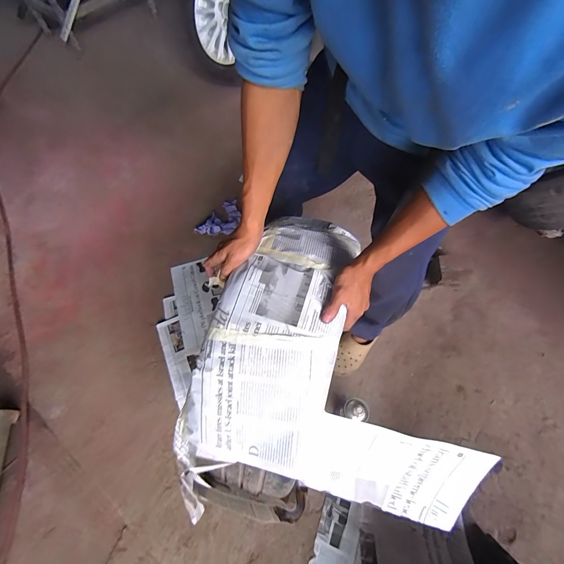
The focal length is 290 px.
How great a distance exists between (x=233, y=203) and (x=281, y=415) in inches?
43.90

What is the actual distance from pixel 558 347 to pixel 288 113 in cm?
129.0

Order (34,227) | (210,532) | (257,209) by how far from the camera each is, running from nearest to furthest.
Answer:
(257,209) < (210,532) < (34,227)

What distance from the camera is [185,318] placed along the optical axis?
1093mm

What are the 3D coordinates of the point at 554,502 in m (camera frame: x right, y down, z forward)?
(0.786, 0.634, 0.842)

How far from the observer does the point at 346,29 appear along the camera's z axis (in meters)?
0.255

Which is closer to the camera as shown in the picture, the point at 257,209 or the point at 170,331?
the point at 257,209

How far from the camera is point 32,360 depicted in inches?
41.85

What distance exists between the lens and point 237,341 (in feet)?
1.395

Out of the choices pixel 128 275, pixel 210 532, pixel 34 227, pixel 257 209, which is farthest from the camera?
pixel 34 227

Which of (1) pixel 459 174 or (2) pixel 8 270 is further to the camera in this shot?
(2) pixel 8 270

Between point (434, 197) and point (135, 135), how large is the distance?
1954 millimetres

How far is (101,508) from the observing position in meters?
0.847

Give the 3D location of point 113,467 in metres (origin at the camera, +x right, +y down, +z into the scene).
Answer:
(-0.506, 0.557, 0.877)

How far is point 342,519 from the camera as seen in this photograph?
2.652 feet

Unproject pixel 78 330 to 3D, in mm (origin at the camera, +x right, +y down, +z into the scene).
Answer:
(-781, 186, 1121)

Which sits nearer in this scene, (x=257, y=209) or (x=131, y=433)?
(x=257, y=209)

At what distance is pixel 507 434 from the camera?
0.924 m

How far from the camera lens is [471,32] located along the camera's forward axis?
17.8 cm

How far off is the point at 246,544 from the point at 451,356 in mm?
856

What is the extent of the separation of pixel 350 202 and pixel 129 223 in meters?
1.101

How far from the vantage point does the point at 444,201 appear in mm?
348

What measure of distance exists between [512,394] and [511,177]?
0.992 meters
